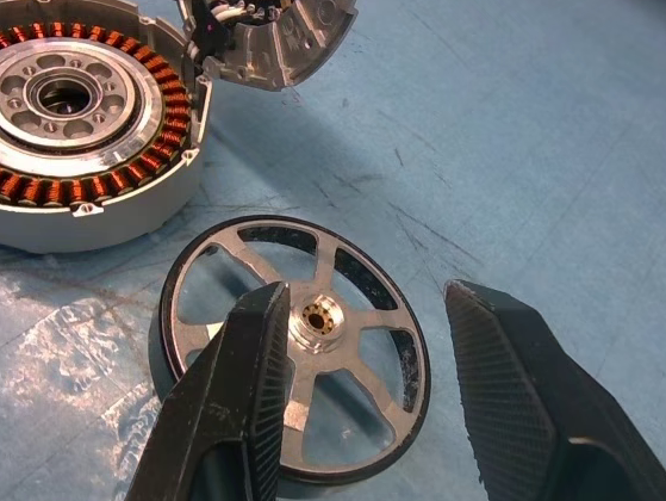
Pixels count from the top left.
Checking: how far is the rotor at 296,363 from my camera right now (cm)?

About 13cm.

Tell me which of pixel 638,25 and pixel 375,88 is more distant from the lens.

Pixel 638,25.

closer one? pixel 516,404 / pixel 55,387

Pixel 516,404.

Depth to pixel 490,5, please. (in cm)

About 32cm.

Pixel 55,387 and the rotor at 296,363: distance (cm)?

About 7cm.

Am I right that pixel 362,69 is closer to the camera than pixel 238,270, or not?

No.

Between pixel 238,270 and pixel 375,88, how far is it (cm)?

About 13cm.

